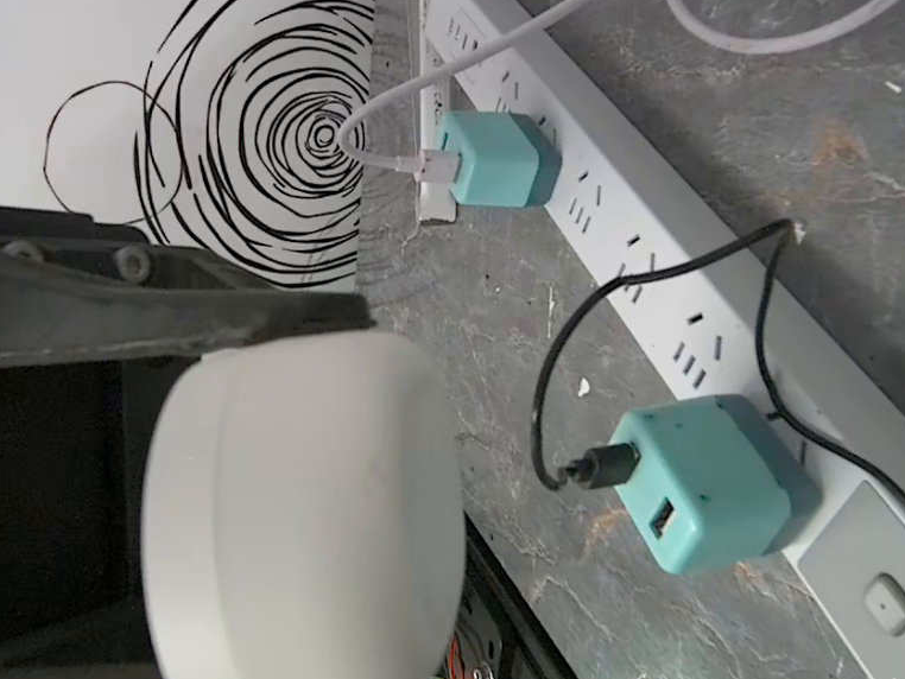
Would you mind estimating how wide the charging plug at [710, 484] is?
About 53 mm.
